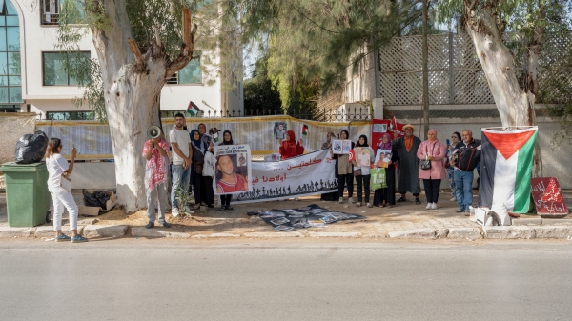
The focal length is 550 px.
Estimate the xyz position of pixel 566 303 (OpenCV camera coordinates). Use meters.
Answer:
(2.93, 1.49, 5.70)

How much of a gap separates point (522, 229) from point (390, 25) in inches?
282

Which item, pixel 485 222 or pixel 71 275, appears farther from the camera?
pixel 485 222

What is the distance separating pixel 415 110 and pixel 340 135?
3.68m

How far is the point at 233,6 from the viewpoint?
12.2 meters

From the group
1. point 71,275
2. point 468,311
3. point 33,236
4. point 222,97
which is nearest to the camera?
point 468,311

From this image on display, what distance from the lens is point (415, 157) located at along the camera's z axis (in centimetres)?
1295

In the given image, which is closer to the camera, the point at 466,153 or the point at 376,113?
the point at 466,153

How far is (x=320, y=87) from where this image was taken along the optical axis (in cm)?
1667

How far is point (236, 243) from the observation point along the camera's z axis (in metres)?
9.21

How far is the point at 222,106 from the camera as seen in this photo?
28.6 metres

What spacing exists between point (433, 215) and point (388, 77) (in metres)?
5.75

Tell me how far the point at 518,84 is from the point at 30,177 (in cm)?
942

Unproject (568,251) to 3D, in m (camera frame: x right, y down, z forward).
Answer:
(4.33, 1.40, 8.37)

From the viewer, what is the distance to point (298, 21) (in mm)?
16281

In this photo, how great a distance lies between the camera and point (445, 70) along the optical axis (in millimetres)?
15422

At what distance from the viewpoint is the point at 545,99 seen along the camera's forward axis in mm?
15055

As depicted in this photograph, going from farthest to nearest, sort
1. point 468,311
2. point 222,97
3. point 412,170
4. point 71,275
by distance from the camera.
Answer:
1. point 222,97
2. point 412,170
3. point 71,275
4. point 468,311

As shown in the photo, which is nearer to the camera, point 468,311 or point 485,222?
point 468,311

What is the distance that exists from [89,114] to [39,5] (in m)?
14.5

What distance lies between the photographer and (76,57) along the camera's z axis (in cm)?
1190

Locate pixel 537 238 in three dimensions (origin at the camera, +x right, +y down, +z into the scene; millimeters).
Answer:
(4389, 1366, 9539)

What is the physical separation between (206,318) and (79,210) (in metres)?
6.46
